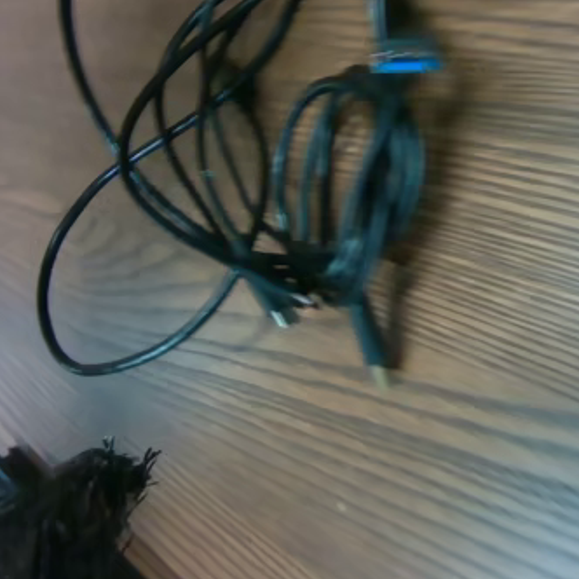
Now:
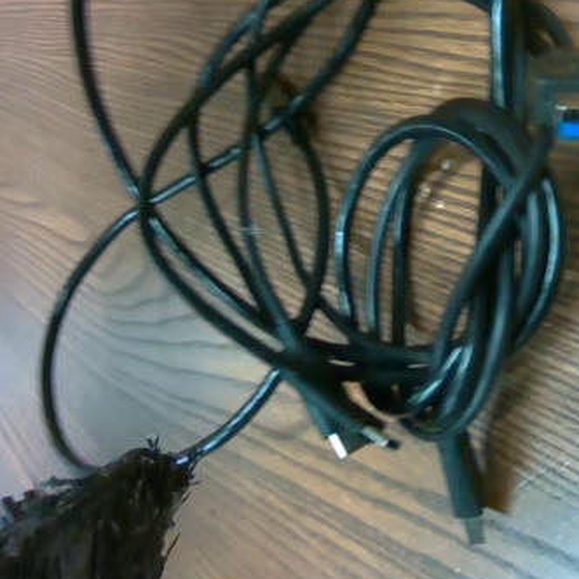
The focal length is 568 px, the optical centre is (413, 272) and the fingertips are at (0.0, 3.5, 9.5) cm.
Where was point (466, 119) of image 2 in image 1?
[355, 78]
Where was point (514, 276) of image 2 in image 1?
[386, 183]
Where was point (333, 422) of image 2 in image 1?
[274, 298]
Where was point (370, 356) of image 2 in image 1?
[301, 258]
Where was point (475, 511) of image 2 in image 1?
[380, 360]
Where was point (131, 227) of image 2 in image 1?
[112, 181]
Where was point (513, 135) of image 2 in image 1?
[383, 86]
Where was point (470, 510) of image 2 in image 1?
[376, 357]
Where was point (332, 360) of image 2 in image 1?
[274, 265]
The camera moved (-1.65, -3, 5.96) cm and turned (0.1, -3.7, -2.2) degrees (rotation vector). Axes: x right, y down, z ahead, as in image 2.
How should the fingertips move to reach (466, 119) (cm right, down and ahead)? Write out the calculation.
Match in image 1: (355, 78)
Lens distortion: small
Without the rotation = (355, 78) rotated by (-0.1, 3.7, 2.2) degrees = (399, 79)
Shift in x = 399 − 466 = -67 px
Pixels from centre = 399 − 413 = -14 px
Depth = (focal length × move right − pixels from centre × move ahead) / shift = (568 × (-1.65) − (-14) × 5.96) / (-67) = (-937.2 − (-83.44)) / (-67) = -853.76 / (-67) = 12.7 cm
Right of the camera = (x − centre x) × depth / focal length = (466 − 413) × 12.7 / 568 = 1.2 cm
Down from the camera = (y − centre y) × depth / focal length = (119 − 272) × 12.7 / 568 = -3.4 cm
Offset = (right, down, depth) − fingertips = (1.2, -3.4, 12.7) − (0.0, 3.5, 9.5) = (1.2, -6.9, 3.2) cm
If I closed now, would that point be between the fingertips? no
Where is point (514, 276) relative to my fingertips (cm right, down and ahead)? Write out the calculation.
Match in image 1: (386, 183)
Lens distortion: small
Without the rotation = (386, 183) rotated by (-0.1, 3.7, 2.2) degrees = (426, 184)
Shift in y = 184 − 276 = -92 px
Pixels from centre = 184 − 272 = -88 px
Depth = (focal length × move down − pixels from centre × move ahead) / shift = (568 × (-3) − (-88) × 5.96) / (-92) = (-1704 − (-524.48)) / (-92) = -1179.52 / (-92) = 12.8 cm
Right of the camera = (x − centre x) × depth / focal length = (514 − 413) × 12.8 / 568 = 2.3 cm
Down from the camera = (y − centre y) × depth / focal length = (276 − 272) × 12.8 / 568 = 0.1 cm
Offset = (right, down, depth) − fingertips = (2.3, 0.1, 12.8) − (0.0, 3.5, 9.5) = (2.3, -3.4, 3.3) cm
If I closed now, would that point be between the fingertips? no
